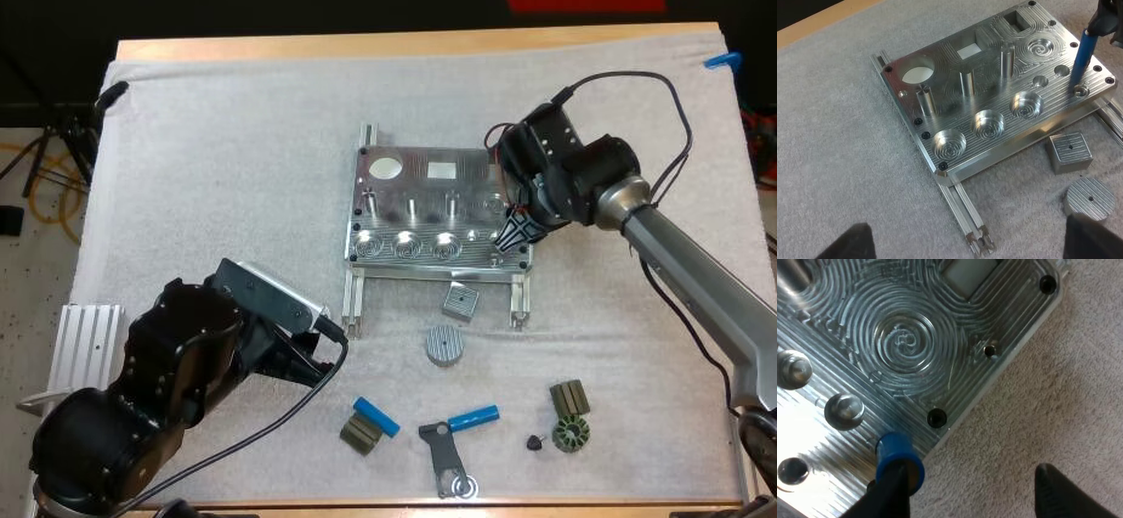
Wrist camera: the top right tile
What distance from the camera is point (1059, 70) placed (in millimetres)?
431

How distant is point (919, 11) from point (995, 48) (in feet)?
0.669

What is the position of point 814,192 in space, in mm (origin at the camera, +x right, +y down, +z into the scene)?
(-173, 80, 452)

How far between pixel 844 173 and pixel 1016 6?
0.331 m

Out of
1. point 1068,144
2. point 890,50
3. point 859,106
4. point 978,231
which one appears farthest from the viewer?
point 890,50

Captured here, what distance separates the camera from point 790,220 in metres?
0.435

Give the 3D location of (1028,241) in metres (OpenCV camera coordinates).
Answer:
(0.087, 0.124, 0.387)

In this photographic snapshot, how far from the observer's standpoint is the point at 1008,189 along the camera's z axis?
42.1cm

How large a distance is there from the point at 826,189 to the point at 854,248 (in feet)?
1.291

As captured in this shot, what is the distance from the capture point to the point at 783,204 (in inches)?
17.66

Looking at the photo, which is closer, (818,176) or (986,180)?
(986,180)

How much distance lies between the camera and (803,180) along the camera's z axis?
1.515 ft

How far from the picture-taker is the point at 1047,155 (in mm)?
437

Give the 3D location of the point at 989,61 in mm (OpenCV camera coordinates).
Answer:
(52, -89, 452)

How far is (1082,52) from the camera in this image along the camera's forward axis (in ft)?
1.354

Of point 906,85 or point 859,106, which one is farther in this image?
point 859,106

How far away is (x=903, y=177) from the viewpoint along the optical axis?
1.464 feet

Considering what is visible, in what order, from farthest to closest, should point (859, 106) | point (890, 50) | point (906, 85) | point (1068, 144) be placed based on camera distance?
point (890, 50) > point (859, 106) > point (906, 85) > point (1068, 144)

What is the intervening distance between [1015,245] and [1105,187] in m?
0.118

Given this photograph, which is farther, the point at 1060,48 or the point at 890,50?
the point at 890,50

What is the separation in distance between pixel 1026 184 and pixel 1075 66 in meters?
0.158

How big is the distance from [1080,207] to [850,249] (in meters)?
0.335

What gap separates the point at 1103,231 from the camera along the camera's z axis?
0.082 m
